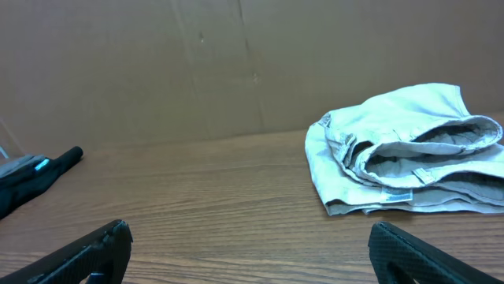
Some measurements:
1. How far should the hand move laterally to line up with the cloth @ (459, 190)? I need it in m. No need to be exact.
Right 0.26 m.
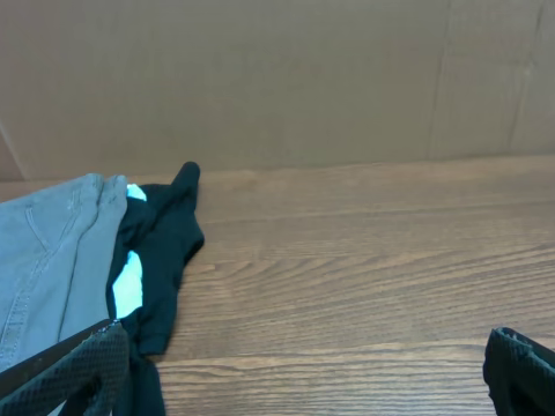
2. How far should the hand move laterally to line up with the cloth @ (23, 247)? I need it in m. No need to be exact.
Left 0.28 m.
